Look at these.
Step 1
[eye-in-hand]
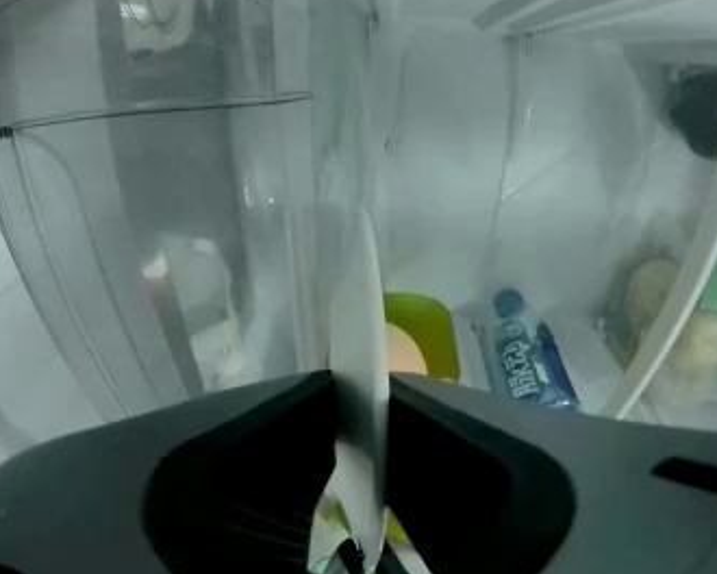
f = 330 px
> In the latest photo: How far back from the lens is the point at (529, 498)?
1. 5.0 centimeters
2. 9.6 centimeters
1
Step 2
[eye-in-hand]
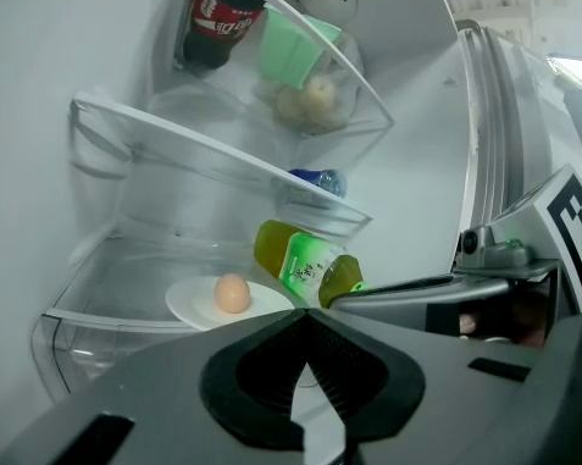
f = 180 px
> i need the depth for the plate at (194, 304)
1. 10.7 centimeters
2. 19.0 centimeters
2
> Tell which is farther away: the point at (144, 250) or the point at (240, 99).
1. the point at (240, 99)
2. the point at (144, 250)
1
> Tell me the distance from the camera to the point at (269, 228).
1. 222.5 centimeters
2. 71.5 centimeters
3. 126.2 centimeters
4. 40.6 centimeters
4
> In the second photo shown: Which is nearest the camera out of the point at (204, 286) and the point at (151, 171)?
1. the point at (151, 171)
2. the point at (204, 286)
2
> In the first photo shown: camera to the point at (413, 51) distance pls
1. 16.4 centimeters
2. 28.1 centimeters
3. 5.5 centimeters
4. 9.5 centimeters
2
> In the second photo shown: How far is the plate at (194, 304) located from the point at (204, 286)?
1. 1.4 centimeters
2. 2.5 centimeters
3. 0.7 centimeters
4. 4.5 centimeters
4
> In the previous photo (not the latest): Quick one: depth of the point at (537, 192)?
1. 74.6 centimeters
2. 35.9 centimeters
2
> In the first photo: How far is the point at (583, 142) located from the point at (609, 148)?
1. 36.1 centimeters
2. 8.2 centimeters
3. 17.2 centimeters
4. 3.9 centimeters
4
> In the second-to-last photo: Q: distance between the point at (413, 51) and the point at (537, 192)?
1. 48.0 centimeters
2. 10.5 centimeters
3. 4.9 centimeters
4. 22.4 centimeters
4
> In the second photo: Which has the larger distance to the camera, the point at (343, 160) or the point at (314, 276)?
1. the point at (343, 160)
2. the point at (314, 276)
1
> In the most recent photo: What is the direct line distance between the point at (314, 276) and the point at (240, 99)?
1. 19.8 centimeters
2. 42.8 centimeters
2
